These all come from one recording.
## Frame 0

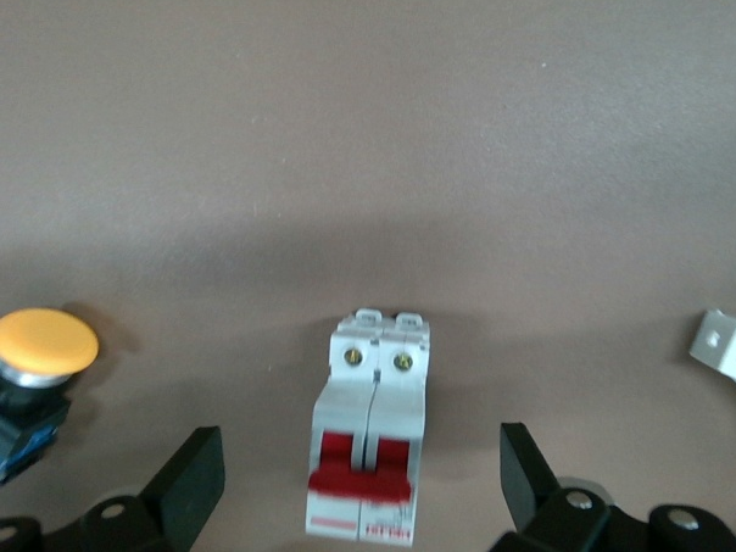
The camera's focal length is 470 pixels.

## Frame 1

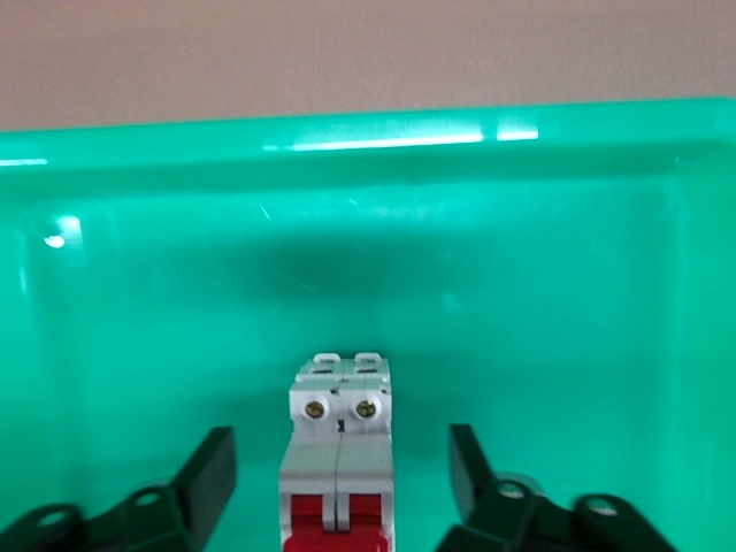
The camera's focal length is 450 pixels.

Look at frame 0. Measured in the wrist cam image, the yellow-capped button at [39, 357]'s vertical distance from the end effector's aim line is 2 centimeters up.
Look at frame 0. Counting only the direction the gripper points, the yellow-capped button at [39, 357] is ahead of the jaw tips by 3 centimeters.
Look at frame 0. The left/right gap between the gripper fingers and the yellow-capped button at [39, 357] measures 13 centimeters to the left.
